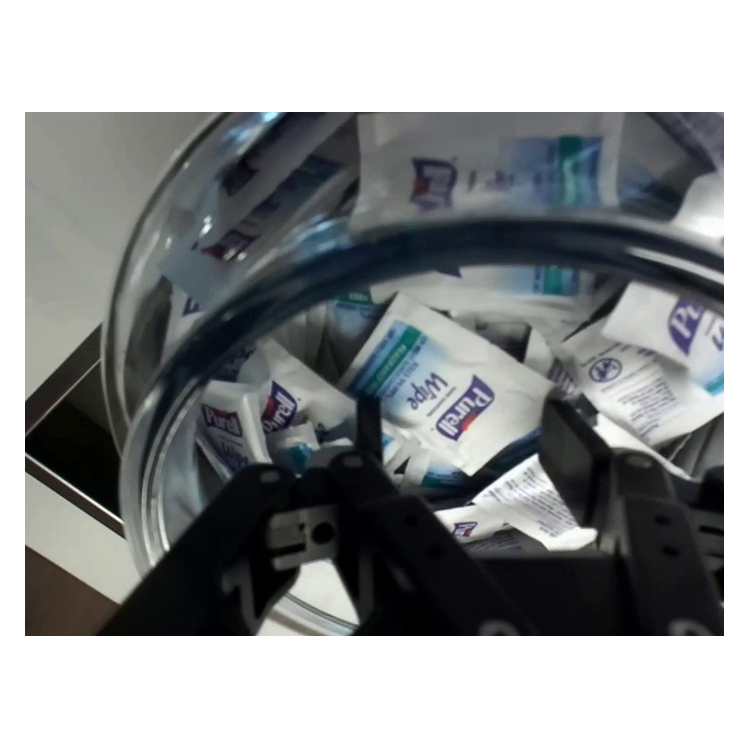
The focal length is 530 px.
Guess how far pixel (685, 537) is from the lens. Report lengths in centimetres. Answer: approx. 9.2 cm
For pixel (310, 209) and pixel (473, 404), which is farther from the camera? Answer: pixel (473, 404)
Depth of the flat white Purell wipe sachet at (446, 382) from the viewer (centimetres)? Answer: approx. 16.0 cm
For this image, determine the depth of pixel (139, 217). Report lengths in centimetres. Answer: approx. 14.2 cm
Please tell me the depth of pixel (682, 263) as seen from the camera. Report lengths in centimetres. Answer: approx. 8.3 cm
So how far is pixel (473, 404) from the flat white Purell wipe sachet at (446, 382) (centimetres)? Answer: approx. 1.1 cm
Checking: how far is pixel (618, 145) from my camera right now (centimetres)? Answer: approx. 12.2 cm
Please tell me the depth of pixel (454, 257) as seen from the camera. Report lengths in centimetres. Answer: approx. 8.4 cm
